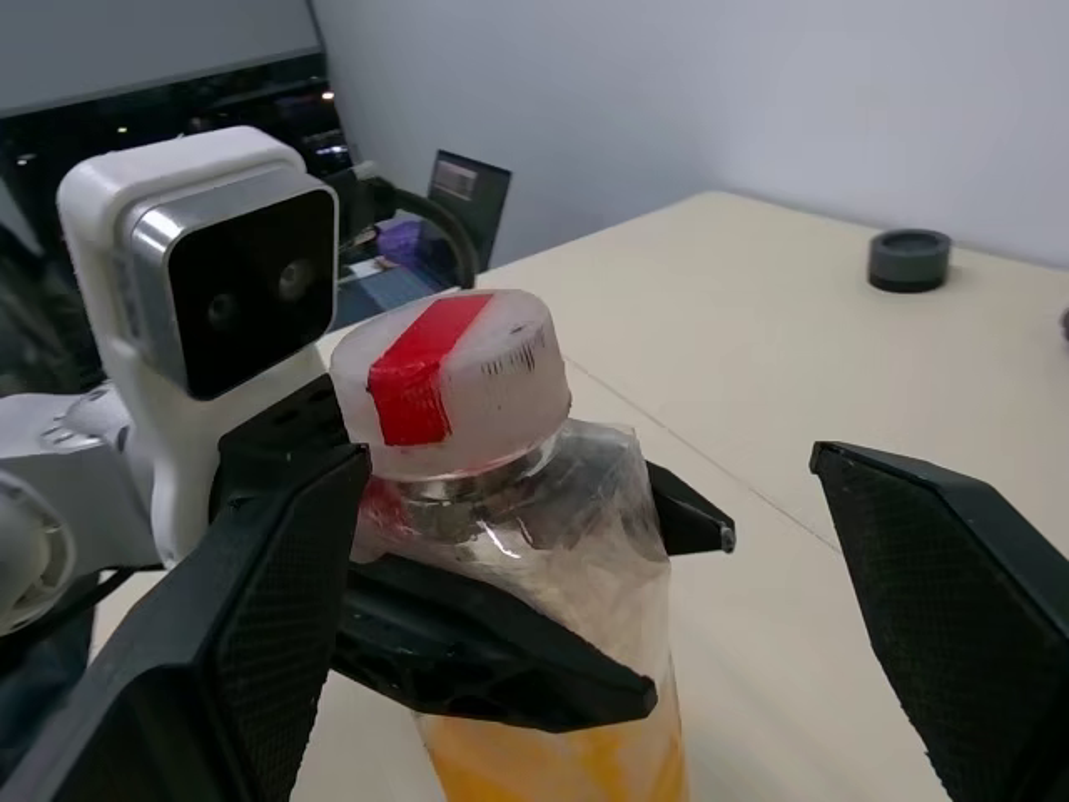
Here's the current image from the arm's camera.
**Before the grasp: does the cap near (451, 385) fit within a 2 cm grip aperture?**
nope

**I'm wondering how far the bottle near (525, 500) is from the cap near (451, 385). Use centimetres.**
2.4

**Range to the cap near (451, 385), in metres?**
0.105

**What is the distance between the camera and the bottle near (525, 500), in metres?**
0.112

